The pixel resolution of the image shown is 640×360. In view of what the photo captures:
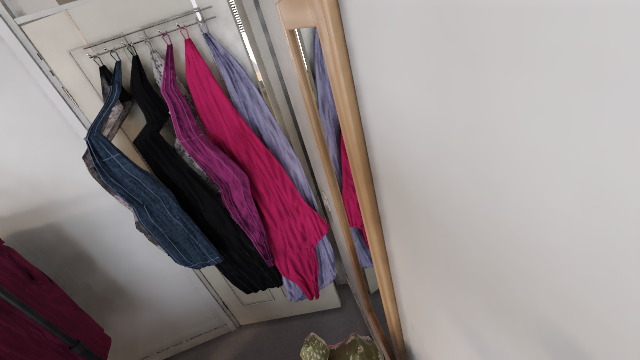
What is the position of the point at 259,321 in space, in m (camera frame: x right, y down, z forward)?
(-0.439, 1.026, 1.979)

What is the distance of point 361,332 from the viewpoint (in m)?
1.739

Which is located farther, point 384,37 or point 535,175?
point 384,37

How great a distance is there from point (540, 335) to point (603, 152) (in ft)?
0.516

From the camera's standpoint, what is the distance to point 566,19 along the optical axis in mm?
115

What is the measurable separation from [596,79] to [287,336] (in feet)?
6.819

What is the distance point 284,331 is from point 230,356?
0.386 m

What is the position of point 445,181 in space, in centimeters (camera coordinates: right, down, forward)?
(11.6, 0.1, 25.2)

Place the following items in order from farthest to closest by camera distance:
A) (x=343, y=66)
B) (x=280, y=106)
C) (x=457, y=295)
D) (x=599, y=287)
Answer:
(x=280, y=106)
(x=343, y=66)
(x=457, y=295)
(x=599, y=287)

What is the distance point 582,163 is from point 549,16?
0.069m

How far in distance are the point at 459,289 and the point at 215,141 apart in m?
1.067

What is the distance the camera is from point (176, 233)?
3.961 ft

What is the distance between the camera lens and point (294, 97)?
1155 mm

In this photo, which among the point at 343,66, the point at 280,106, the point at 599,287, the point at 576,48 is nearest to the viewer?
the point at 576,48

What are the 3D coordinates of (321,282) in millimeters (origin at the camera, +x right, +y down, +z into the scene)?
(9, 646, 1719)

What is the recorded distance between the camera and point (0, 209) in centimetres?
124.9

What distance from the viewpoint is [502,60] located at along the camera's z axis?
151 millimetres

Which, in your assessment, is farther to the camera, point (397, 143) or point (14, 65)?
point (14, 65)

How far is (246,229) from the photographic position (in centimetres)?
133.2

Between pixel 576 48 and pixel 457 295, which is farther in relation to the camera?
pixel 457 295

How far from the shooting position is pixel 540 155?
5.88 inches

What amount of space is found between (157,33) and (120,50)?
0.166 meters

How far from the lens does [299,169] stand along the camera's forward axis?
1284mm
